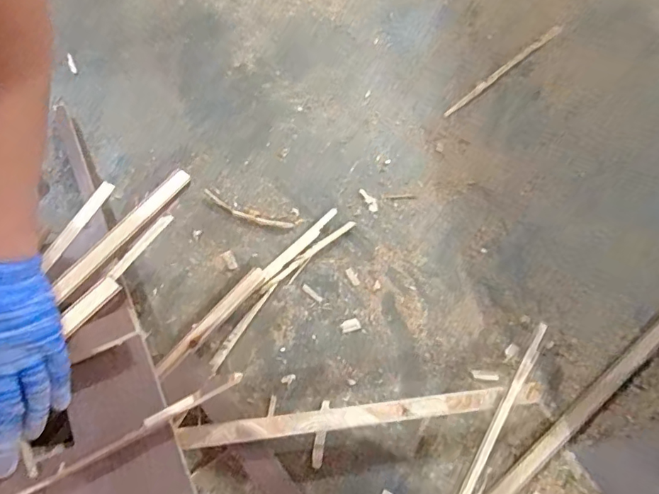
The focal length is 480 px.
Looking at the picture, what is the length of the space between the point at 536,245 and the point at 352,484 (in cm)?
33.2

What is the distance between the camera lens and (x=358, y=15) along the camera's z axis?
2.243ft

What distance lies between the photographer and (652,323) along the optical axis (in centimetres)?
55.1

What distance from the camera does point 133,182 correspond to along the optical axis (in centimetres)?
54.6

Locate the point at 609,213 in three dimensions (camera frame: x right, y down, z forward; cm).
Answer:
(32.7, -4.0, 59.8)

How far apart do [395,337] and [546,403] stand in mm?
162

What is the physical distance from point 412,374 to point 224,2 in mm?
557

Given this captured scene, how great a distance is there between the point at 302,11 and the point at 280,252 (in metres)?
0.375

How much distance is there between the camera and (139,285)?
1.645 feet

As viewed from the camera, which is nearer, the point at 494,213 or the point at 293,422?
the point at 293,422

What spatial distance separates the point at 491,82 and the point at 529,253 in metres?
0.241

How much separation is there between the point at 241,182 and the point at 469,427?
354 mm

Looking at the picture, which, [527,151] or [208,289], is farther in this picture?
[527,151]

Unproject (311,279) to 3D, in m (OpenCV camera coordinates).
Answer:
(-0.022, 0.035, 0.524)

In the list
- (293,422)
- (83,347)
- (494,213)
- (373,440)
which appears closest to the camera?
(83,347)

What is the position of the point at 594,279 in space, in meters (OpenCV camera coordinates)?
(0.293, 0.036, 0.565)

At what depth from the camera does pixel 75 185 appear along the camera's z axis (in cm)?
52.6

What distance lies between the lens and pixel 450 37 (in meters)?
0.673

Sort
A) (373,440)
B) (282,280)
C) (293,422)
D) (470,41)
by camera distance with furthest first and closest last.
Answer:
1. (470,41)
2. (282,280)
3. (373,440)
4. (293,422)

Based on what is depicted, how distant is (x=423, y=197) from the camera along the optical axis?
0.573 m

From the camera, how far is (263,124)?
58.3 cm

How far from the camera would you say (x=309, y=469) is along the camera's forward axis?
0.451 metres

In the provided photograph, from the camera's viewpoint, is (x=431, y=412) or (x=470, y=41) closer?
(x=431, y=412)
